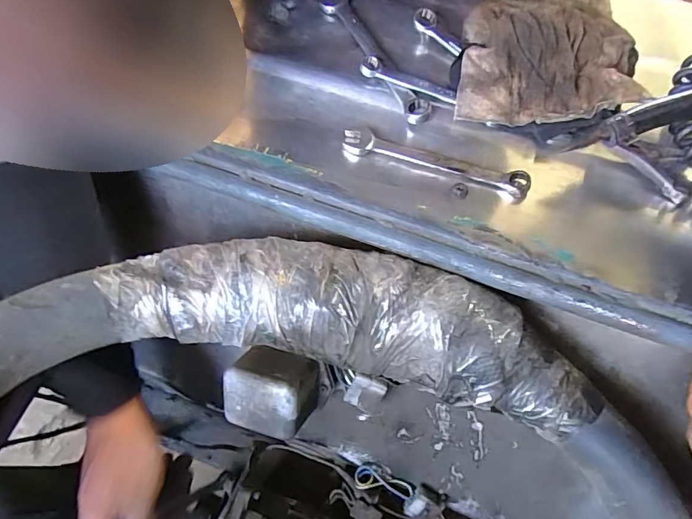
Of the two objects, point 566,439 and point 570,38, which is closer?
point 566,439

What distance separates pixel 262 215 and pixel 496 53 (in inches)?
8.93

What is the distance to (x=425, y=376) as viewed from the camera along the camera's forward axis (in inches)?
11.84

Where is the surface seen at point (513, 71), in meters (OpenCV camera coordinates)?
(0.134, -0.150, 0.353)

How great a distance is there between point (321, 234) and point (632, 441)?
0.862 ft

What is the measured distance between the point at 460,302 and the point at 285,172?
16.3cm

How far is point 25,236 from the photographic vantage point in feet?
1.08

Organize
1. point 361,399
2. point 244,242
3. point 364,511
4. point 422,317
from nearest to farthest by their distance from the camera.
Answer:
point 422,317, point 244,242, point 361,399, point 364,511

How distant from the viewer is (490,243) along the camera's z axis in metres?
0.31

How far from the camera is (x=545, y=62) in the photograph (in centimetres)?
35.1

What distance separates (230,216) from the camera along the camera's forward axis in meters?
0.40

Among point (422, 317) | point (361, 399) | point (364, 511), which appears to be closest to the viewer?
point (422, 317)

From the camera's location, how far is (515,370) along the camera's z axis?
0.29 meters

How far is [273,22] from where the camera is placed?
0.42m

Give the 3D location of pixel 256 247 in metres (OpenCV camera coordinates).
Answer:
(-0.062, -0.008, 0.319)

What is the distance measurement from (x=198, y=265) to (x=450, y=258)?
0.17m

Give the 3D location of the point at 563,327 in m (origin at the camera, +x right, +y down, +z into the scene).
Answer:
(0.164, 0.051, 0.331)

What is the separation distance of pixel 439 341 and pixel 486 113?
186 millimetres

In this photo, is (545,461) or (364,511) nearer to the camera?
(545,461)

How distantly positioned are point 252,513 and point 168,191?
321mm

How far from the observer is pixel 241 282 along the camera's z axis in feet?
0.99

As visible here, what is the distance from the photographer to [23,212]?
12.83 inches

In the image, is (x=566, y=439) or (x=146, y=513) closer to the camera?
(x=566, y=439)
